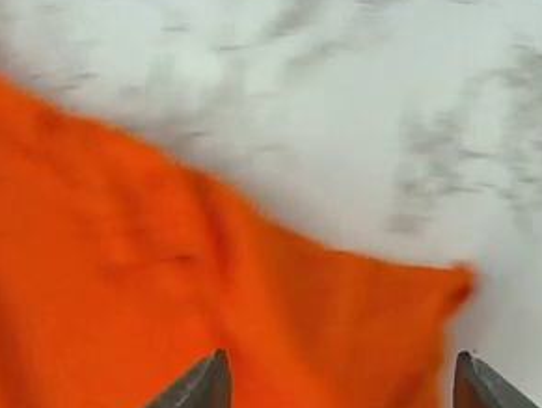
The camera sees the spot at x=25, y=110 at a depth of 0.289 metres.
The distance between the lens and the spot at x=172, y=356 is 0.275 metres.
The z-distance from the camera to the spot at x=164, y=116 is 0.291 metres.
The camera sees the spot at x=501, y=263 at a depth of 0.276 metres.
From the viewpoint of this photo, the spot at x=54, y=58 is 0.296 metres away.
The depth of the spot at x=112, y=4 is 0.298 metres.
